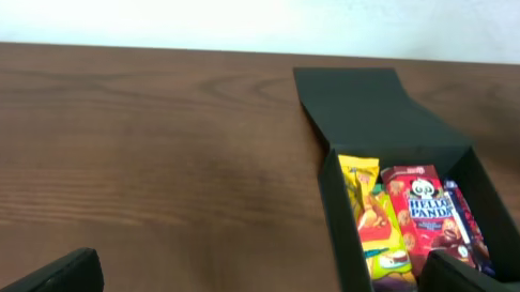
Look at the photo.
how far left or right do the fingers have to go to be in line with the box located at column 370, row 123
right: 16.4 centimeters
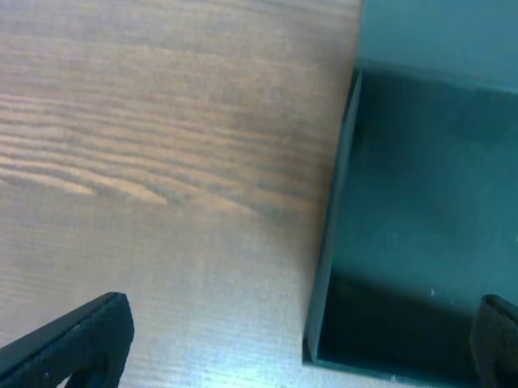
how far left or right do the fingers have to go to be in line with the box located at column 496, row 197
right: 15.8 centimeters
